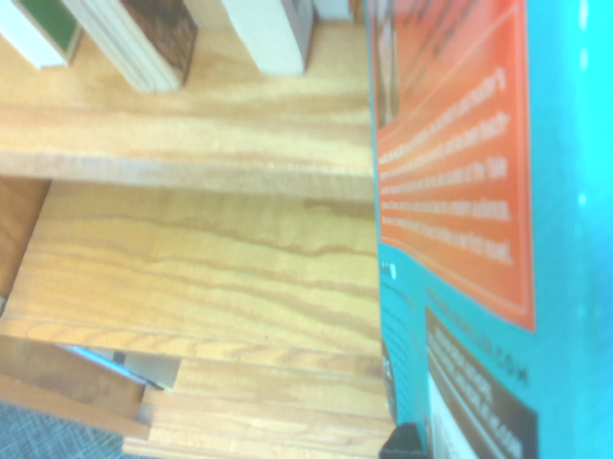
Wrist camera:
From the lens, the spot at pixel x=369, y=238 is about 534 mm away.
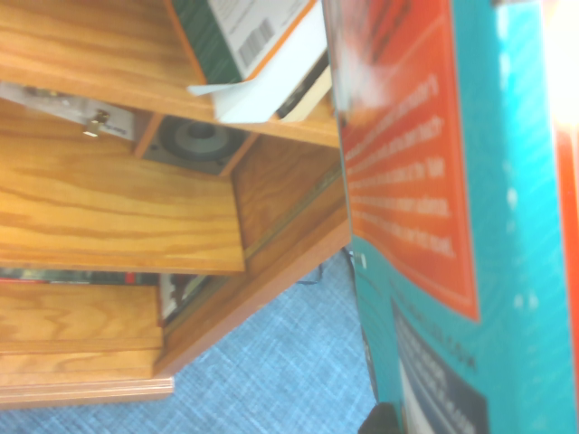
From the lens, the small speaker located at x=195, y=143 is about 804 mm away.
